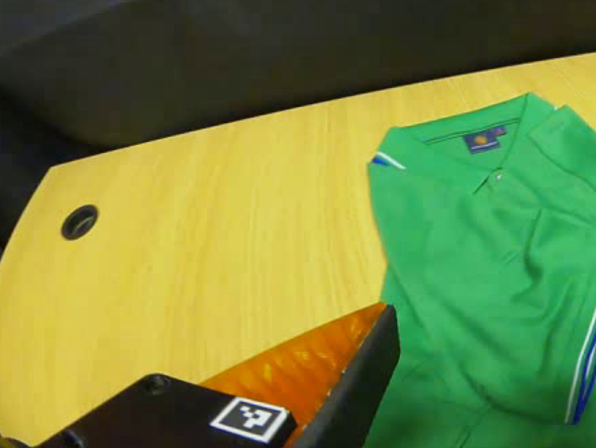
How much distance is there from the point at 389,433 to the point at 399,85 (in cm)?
38.8

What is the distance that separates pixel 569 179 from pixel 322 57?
11.22 inches

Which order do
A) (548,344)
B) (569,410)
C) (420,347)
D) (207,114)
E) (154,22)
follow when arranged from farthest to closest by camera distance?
(207,114) > (154,22) > (420,347) > (548,344) > (569,410)

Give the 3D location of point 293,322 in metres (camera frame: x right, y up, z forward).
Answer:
(-0.007, -0.068, 0.266)

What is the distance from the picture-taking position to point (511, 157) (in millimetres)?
301

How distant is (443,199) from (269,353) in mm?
216

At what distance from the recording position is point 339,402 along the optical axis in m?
0.100

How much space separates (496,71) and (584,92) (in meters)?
0.111

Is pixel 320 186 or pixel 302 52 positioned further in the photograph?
pixel 302 52

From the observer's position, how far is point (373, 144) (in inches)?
14.83

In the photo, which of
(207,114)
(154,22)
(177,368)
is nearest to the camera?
(177,368)

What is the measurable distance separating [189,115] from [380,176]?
10.59 inches

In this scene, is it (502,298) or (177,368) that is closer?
(502,298)

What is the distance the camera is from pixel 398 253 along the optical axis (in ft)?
0.882

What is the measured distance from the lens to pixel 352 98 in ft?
1.473

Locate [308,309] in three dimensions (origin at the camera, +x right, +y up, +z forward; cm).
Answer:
(0.3, -5.9, 26.9)

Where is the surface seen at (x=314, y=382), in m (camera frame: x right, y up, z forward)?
(0.000, -0.046, 0.109)

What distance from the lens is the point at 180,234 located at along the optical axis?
370 millimetres

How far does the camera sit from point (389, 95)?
0.430 meters

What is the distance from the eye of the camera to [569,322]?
18.9cm

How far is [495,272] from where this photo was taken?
0.775 feet

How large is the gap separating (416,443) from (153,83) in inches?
17.69

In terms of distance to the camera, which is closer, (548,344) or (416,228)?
(548,344)
